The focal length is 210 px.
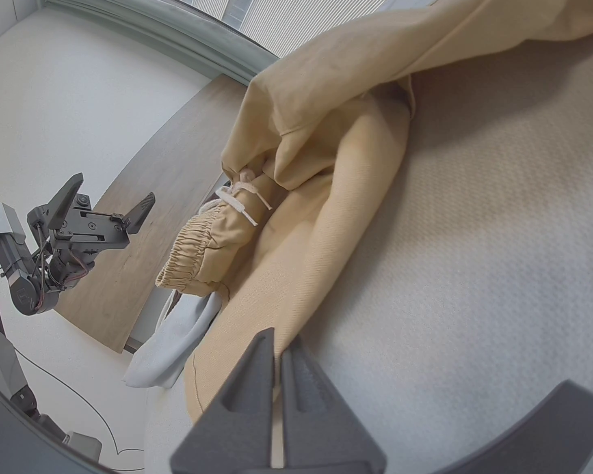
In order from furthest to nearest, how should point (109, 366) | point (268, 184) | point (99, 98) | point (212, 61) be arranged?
point (212, 61)
point (99, 98)
point (109, 366)
point (268, 184)

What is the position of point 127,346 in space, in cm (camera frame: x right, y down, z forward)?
(-63.7, 44.1, 61.3)

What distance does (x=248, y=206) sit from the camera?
0.199 meters

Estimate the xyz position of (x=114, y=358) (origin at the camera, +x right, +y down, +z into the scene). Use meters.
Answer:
(-0.714, 0.510, 0.598)

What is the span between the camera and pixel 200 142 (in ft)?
2.929

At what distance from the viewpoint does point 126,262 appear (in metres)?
0.665

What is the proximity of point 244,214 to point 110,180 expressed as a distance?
3.070 feet

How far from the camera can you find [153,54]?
87.1cm

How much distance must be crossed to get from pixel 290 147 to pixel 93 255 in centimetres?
27.4

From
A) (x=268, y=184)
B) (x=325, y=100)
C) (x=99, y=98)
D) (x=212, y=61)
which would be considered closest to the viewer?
(x=325, y=100)

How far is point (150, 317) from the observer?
2.224 feet

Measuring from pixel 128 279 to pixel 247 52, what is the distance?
125.1cm

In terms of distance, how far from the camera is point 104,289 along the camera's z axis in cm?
60.6

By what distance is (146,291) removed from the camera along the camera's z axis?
0.682 m

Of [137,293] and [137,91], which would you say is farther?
[137,91]

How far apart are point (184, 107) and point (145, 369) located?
115.3 centimetres

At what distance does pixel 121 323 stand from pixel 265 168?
855 mm

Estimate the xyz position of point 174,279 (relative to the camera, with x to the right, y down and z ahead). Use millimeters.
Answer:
(-116, 42, 181)

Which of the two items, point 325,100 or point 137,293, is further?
point 137,293

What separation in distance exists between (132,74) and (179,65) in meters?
0.319

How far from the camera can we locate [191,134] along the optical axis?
877mm

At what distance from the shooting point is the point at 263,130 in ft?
0.495

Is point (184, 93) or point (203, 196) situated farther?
point (184, 93)
